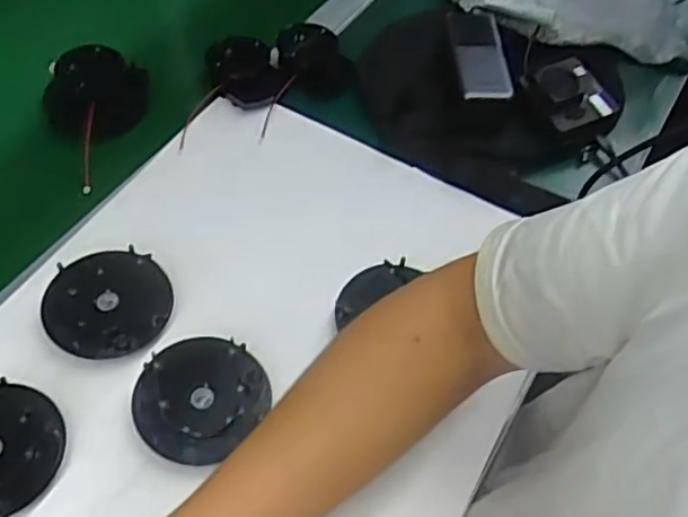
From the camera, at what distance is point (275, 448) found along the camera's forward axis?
1.359 ft

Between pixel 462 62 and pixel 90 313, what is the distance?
1.368 feet

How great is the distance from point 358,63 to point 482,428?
40.1cm

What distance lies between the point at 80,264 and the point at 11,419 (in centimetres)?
12.9

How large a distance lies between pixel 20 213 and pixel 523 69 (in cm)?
52.2

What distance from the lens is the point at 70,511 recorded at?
1.542 feet

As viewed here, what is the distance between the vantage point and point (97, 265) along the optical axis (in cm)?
56.8

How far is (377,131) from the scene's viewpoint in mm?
693

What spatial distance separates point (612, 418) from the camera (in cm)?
35.3

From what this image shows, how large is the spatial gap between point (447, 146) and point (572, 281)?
13.31 inches

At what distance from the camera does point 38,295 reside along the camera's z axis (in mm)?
551

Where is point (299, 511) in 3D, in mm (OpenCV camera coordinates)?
(-25, 144, 412)

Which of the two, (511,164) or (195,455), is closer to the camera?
(195,455)

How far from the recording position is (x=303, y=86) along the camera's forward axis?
28.24 inches

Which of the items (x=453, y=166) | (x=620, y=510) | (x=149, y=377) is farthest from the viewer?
(x=453, y=166)

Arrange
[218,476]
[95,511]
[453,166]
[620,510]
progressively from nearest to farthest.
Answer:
[620,510], [218,476], [95,511], [453,166]

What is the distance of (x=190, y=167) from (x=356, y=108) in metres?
0.172

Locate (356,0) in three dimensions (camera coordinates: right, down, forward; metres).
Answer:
(0.015, -0.295, 0.831)

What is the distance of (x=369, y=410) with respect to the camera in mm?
423

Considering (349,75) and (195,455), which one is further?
(349,75)

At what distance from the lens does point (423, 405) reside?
1.412 ft

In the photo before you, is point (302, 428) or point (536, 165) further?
point (536, 165)

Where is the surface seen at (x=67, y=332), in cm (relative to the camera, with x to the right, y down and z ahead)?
(-20.3, 5.4, 53.4)
